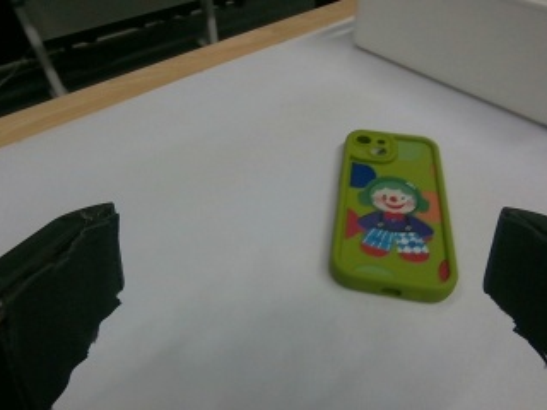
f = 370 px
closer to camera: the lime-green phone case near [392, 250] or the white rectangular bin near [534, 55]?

The lime-green phone case.

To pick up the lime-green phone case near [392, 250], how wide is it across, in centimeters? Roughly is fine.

7cm.

